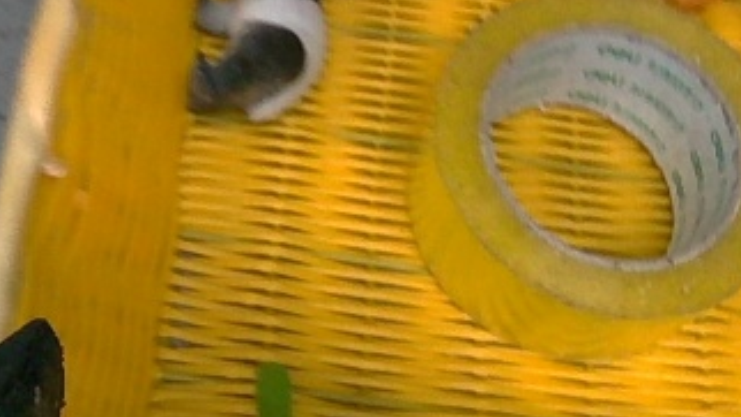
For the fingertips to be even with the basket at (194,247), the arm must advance 16 cm.
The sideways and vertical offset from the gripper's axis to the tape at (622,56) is 8 cm right and 4 cm down.
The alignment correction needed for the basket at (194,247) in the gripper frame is 6 cm left and 9 cm down.
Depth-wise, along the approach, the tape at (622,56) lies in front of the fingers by 20 cm.
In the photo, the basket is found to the left of the gripper.
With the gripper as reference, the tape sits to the right.
